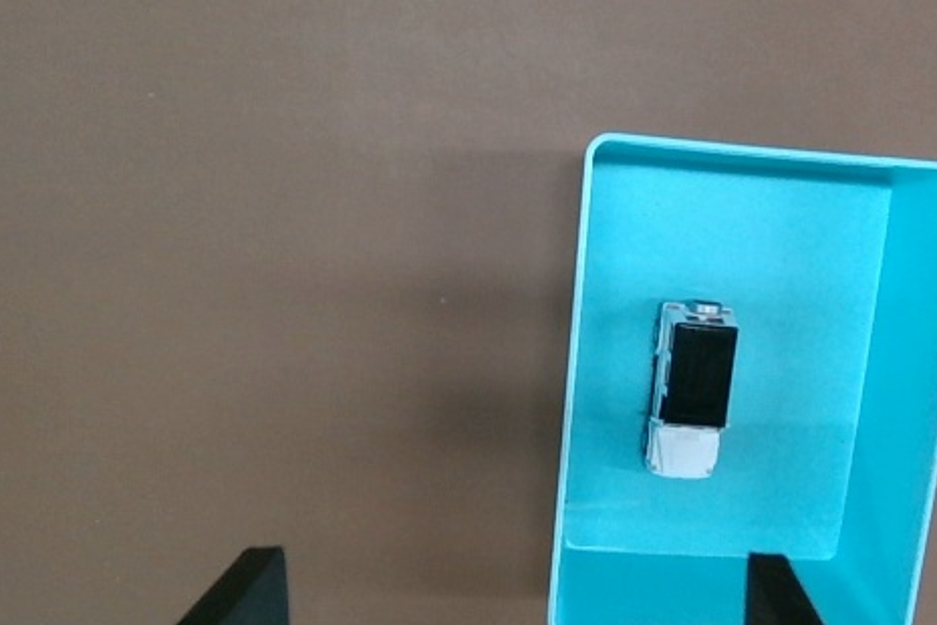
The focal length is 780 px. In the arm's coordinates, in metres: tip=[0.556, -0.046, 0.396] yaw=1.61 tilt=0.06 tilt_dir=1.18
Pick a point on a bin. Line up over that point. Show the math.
Bin: pixel (921, 388)
Going straight down, the gripper lands at: (524, 295)
Gap right in the picture ~ 0.257 m
Gap up in the picture ~ -0.055 m
Picture right, in the arm's axes = (cos(yaw), sin(yaw)) = (cos(1.61), sin(1.61)) = (-0.039, 0.999)
Picture up, in the arm's axes = (-sin(yaw), cos(yaw)) = (-0.999, -0.039)
Move = gap right * picture right + gap up * picture up = 0.257 * (-0.039, 0.999) + (-0.055) * (-0.999, -0.039) = (0.045, 0.259) m
Target = tip + move = (0.556, -0.046) + (0.045, 0.259) = (0.601, 0.213) m
Length of the move = sqrt(0.045**2 + 0.259**2) = 0.263 m
Lined up before the move (within 0.02 m)? 0.263 >= 0.02, so no
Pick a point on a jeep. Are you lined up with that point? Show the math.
Jeep: pixel (694, 388)
Going straight down, the gripper lands at: (524, 295)
Gap right in the picture ~ 0.112 m
Gap up in the picture ~ -0.057 m
Picture right, in the arm's axes = (cos(yaw), sin(yaw)) = (cos(1.61), sin(1.61)) = (-0.039, 0.999)
Picture up, in the arm's axes = (-sin(yaw), cos(yaw)) = (-0.999, -0.039)
Move = gap right * picture right + gap up * picture up = 0.112 * (-0.039, 0.999) + (-0.057) * (-0.999, -0.039) = (0.053, 0.114) m
Target = tip + move = (0.556, -0.046) + (0.053, 0.114) = (0.609, 0.068) m
Length of the move = sqrt(0.053**2 + 0.114**2) = 0.126 m
Lined up (within 0.02 m)? 0.126 >= 0.02, so no
